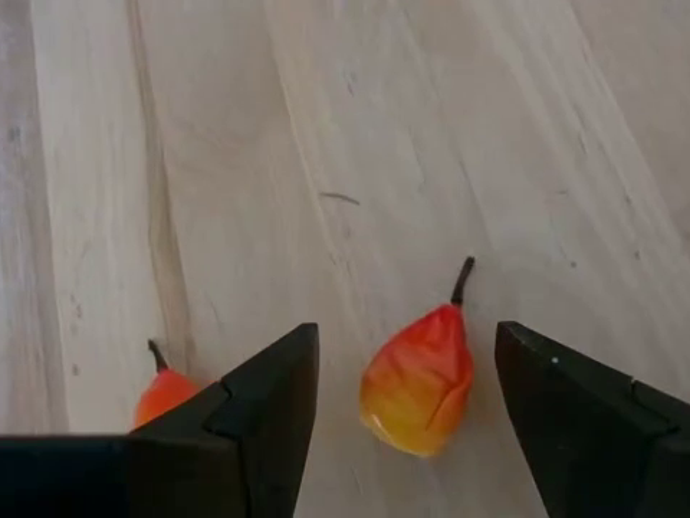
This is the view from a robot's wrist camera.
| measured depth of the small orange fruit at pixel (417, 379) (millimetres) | 105 |
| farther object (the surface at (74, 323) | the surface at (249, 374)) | surface at (74, 323) |
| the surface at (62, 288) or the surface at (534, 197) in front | surface at (534, 197) |
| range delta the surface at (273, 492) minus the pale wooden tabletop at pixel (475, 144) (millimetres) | -63 |
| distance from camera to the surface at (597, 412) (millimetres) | 64 |
